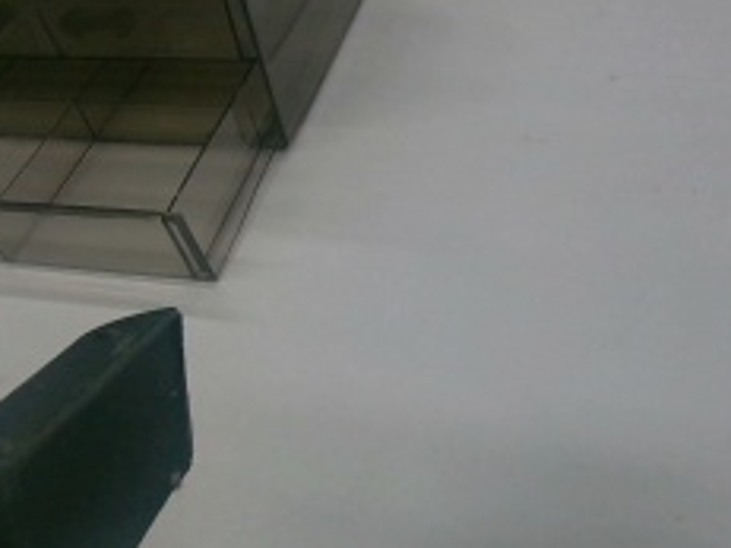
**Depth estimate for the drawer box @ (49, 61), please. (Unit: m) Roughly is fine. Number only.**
0.26

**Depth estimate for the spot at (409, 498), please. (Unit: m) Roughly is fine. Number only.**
0.17

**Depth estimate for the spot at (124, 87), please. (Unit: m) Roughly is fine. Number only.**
0.27

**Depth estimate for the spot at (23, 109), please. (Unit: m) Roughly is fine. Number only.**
0.29

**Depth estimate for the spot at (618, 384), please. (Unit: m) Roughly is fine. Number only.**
0.18

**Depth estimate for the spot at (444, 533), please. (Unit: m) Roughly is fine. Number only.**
0.16

